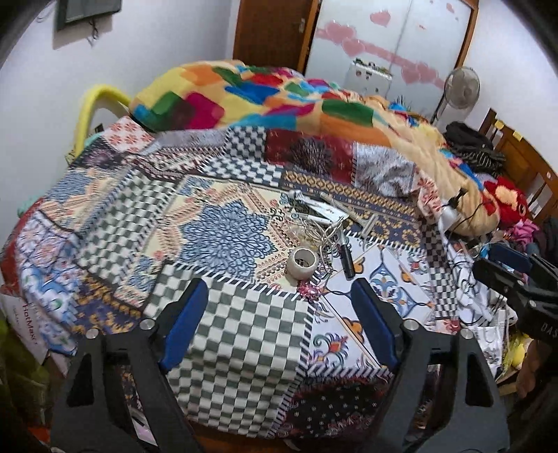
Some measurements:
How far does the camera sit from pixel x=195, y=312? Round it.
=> Close to 9 cm.
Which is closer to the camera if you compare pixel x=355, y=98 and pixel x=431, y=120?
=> Pixel x=355, y=98, by the look of it.
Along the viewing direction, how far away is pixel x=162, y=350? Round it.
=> Close to 6 cm.
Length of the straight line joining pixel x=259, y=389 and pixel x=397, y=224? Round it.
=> About 35 cm, straight-line.
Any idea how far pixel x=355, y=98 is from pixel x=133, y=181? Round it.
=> About 109 cm, straight-line.
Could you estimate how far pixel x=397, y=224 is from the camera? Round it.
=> I'd estimate 35 cm.
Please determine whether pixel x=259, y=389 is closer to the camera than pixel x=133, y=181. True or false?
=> True
